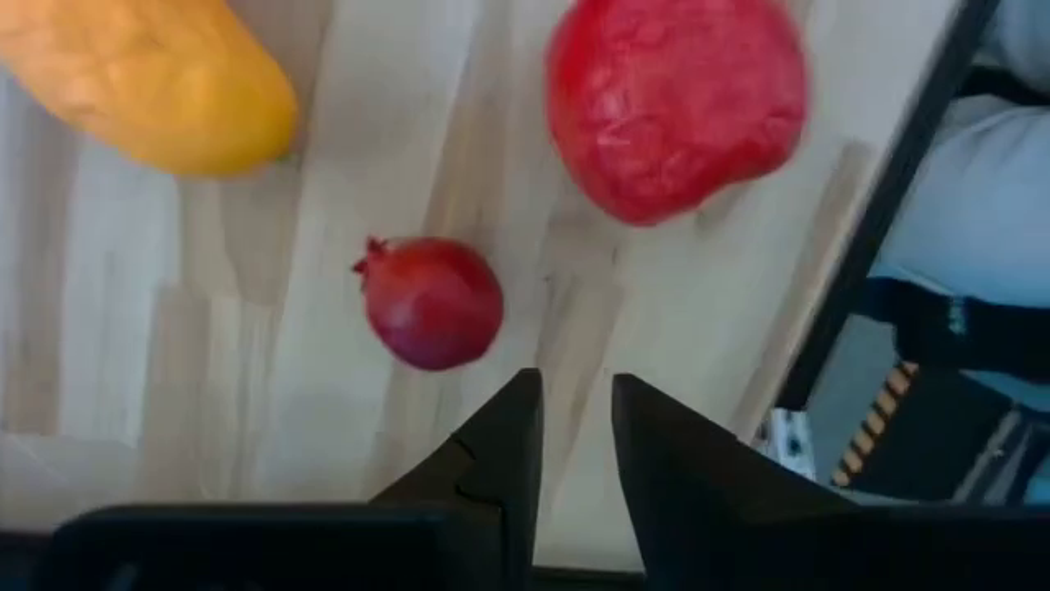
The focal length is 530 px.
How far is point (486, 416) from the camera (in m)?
0.08
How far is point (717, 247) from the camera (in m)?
0.23
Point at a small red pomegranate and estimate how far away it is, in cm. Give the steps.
Pixel: (432, 289)
Edges: (366, 304), (502, 304)
Span in the image = 502 - 366 = 136 px
Actual span ≈ 4.5 cm
Distance from the camera = focal length · actual span / span in the image = 530 · 4.5 / 136 = 17.5 cm
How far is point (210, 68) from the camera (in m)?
0.14
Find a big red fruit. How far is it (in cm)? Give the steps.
Pixel: (680, 92)
Edges: (548, 112), (806, 112)
Span in the image = 806 - 548 = 258 px
Actual span ≈ 6.9 cm
Distance from the camera = focal length · actual span / span in the image = 530 · 6.9 / 258 = 14.2 cm
